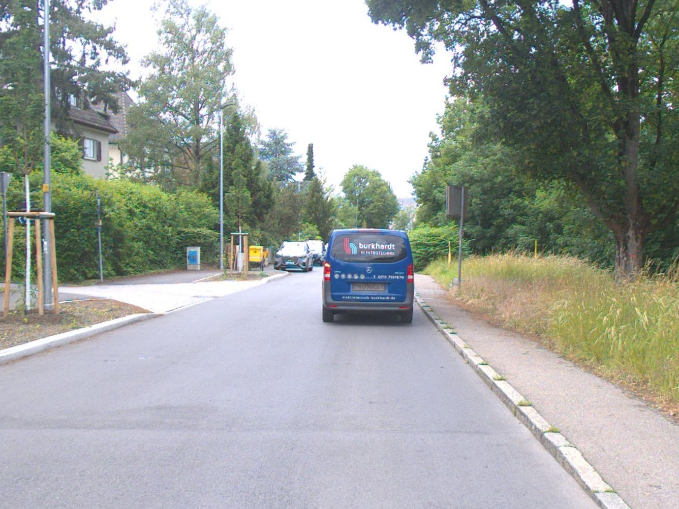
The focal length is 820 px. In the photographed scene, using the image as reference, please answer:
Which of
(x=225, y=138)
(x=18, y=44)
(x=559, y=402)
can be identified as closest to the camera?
(x=559, y=402)

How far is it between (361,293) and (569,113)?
304 inches

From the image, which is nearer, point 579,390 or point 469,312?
point 579,390

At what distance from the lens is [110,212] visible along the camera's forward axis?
29.9 meters

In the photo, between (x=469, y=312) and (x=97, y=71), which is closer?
(x=469, y=312)

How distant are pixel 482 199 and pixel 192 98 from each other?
720 inches

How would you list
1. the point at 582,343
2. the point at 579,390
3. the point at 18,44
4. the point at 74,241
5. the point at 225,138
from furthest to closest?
the point at 225,138 > the point at 74,241 > the point at 18,44 > the point at 582,343 > the point at 579,390

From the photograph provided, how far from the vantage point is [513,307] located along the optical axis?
56.0 ft

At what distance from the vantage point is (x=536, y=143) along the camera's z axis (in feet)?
65.9

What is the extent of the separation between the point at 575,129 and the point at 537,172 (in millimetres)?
1525

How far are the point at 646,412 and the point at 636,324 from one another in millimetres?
2773

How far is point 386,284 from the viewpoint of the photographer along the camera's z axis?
1582 cm

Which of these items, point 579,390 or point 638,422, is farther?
point 579,390

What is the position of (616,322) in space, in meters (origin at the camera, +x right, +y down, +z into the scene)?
(3.62, 0.85, 10.57)

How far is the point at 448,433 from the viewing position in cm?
679

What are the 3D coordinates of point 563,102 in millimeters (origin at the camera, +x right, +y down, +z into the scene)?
(5549, -3583, 20042)

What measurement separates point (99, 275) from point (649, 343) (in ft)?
80.2

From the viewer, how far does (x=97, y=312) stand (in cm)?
1738

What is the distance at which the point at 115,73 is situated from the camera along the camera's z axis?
47.2 meters

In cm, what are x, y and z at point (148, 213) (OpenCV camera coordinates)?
(-820, -168, 3578)

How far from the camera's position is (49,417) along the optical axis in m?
7.42

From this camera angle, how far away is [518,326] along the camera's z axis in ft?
51.0

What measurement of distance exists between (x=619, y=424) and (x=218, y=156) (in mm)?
41818
